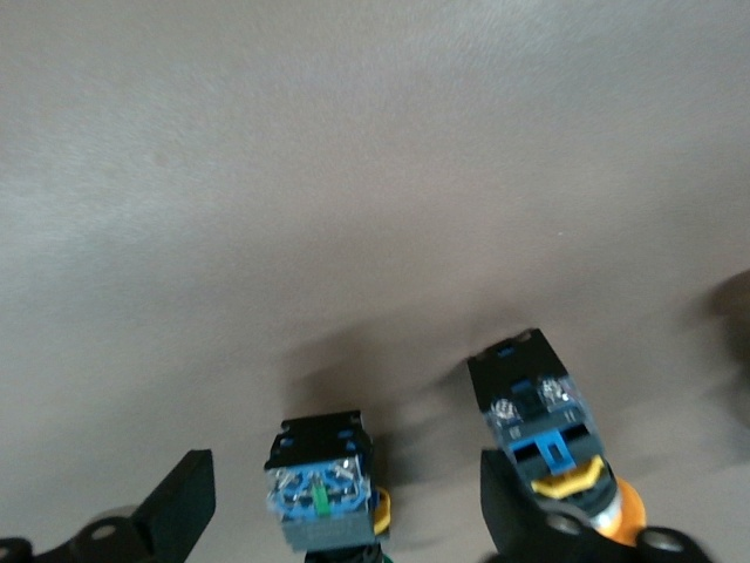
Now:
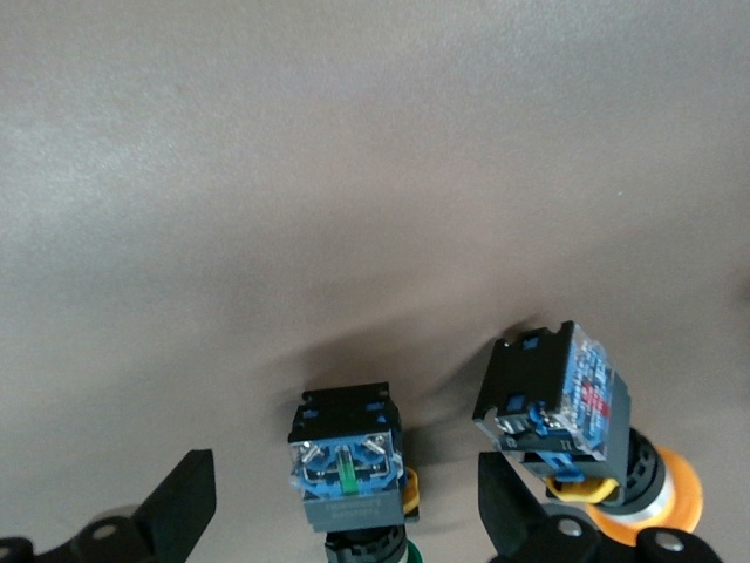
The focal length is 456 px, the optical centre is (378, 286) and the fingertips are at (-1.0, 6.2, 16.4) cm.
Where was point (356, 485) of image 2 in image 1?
[329, 507]
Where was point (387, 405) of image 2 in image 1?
[356, 432]
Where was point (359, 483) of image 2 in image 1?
[331, 506]
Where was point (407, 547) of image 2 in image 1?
[383, 561]
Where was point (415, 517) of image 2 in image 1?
[385, 536]
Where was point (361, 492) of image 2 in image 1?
[333, 514]
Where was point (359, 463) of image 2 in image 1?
[331, 487]
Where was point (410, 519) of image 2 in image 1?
[381, 538]
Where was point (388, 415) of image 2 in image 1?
[357, 442]
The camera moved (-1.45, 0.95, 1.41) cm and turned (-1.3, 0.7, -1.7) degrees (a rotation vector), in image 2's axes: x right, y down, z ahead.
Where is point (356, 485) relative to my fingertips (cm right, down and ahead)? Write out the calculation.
Same point in image 1: (329, 507)
Lens distortion: small
With the camera's turn undone = (329, 507) rotated by (1.3, -0.7, 1.7) degrees = (318, 493)
Parallax in x = 318 - 356 = -38 px
Pixels from centre = 318 - 378 = -60 px
Depth = (focal length * move right - pixels from centre * move ahead) / parallax = (456 * (-1.45) - (-60) * 1.41) / (-38) = (-661.2 - (-84.6)) / (-38) = -576.6 / (-38) = 15.2 cm
Right of the camera = (x - centre x) * depth / focal length = (356 - 378) * 15.2 / 456 = -0.7 cm
Down from the camera = (y - centre y) * depth / focal length = (485 - 286) * 15.2 / 456 = 6.6 cm
From the fingertips = (right, down, depth) - fingertips = (-0.7, 6.6, 15.2) - (-1.0, 6.2, 16.4) = (0.3, 0.4, -1.2) cm
Between the fingers? yes
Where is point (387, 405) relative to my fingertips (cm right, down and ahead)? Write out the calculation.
Same point in image 1: (356, 432)
Lens distortion: small
With the camera's turn undone = (356, 432) rotated by (1.3, -0.7, 1.7) degrees = (346, 420)
Parallax in x = 346 - 387 = -41 px
Pixels from centre = 346 - 378 = -32 px
Depth = (focal length * move right - pixels from centre * move ahead) / parallax = (456 * (-1.45) - (-32) * 1.41) / (-41) = (-661.2 - (-45.12)) / (-41) = -616.08 / (-41) = 15.0 cm
Right of the camera = (x - centre x) * depth / focal length = (387 - 378) * 15.0 / 456 = 0.3 cm
Down from the camera = (y - centre y) * depth / focal length = (405 - 286) * 15.0 / 456 = 3.9 cm
From the fingertips = (right, down, depth) - fingertips = (0.3, 3.9, 15.0) - (-1.0, 6.2, 16.4) = (1.3, -2.3, -1.4) cm
Between the fingers? no
